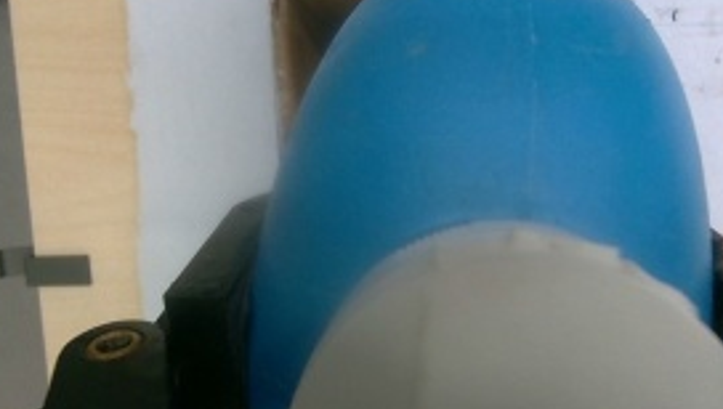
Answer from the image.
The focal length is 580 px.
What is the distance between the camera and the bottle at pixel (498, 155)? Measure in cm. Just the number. 8
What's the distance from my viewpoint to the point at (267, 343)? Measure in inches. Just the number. 3
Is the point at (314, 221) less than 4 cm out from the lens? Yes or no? no
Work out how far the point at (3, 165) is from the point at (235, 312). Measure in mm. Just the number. 1175
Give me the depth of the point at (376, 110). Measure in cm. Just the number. 9
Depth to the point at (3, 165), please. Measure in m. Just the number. 1.08
